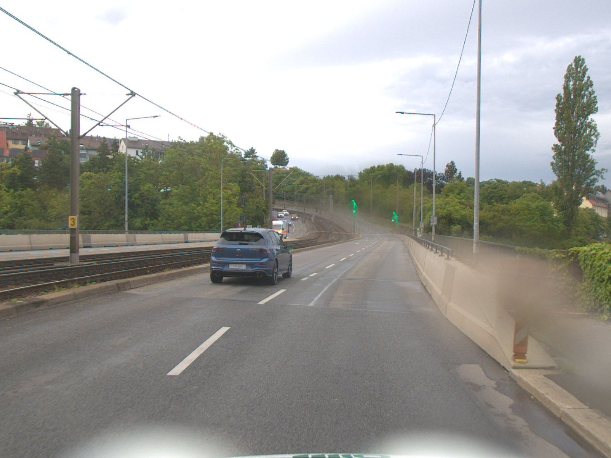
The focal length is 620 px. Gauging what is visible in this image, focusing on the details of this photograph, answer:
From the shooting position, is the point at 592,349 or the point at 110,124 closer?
the point at 592,349

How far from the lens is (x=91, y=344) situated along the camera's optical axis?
7618mm

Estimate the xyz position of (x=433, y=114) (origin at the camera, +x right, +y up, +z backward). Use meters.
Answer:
(10.71, 9.10, -51.38)

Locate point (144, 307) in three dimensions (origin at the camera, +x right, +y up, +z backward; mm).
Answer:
(-2921, -1349, -11190)

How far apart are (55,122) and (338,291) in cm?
1236

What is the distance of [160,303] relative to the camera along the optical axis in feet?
38.3

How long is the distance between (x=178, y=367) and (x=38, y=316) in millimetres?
4176

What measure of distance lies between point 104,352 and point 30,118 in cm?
1649

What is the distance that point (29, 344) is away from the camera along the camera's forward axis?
7.53m

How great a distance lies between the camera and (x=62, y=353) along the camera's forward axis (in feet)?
23.3

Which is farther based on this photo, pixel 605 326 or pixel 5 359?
pixel 605 326

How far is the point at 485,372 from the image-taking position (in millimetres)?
6700

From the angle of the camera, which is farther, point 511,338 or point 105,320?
point 105,320

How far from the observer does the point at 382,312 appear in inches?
446

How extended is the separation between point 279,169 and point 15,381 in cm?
4668

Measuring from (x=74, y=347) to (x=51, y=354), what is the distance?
0.39m

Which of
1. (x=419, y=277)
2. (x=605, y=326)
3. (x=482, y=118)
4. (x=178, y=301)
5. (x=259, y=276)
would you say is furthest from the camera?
(x=482, y=118)

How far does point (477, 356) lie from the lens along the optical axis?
7.47 metres

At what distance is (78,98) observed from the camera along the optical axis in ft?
69.4

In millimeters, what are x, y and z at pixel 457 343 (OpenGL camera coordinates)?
(2078, -1494, -8429)

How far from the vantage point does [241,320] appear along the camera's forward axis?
32.5ft

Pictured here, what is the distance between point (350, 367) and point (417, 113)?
4687 centimetres

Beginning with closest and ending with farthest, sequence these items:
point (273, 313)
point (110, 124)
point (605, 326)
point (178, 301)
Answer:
point (605, 326), point (273, 313), point (178, 301), point (110, 124)
